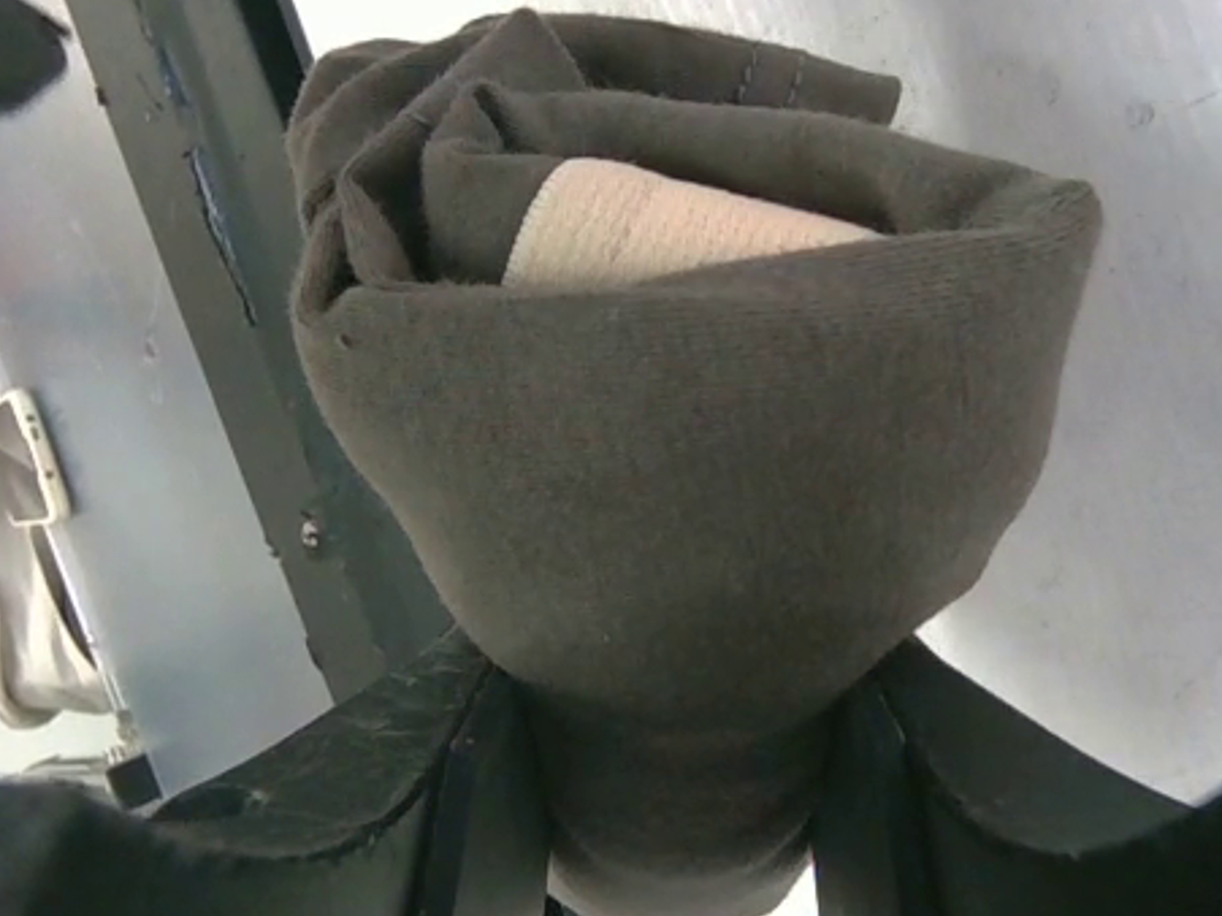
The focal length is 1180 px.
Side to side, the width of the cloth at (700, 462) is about 55 mm.
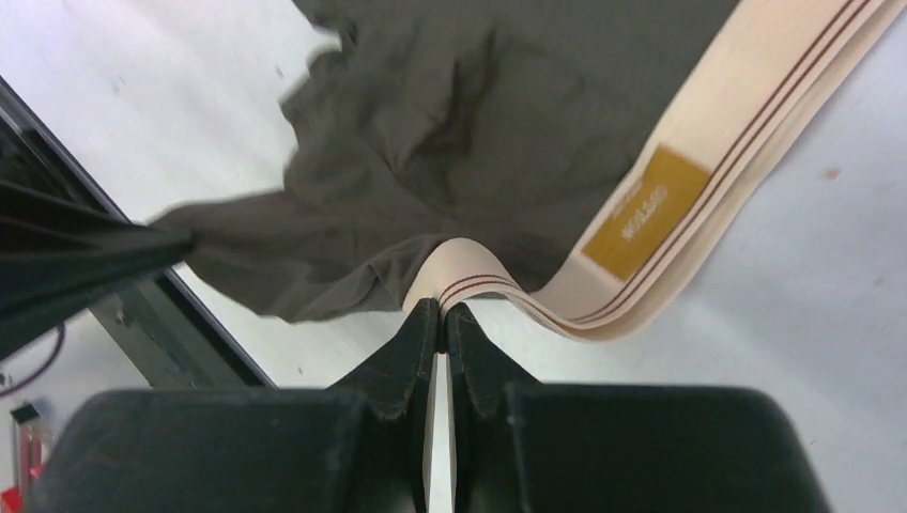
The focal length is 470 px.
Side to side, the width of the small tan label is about 23 mm.
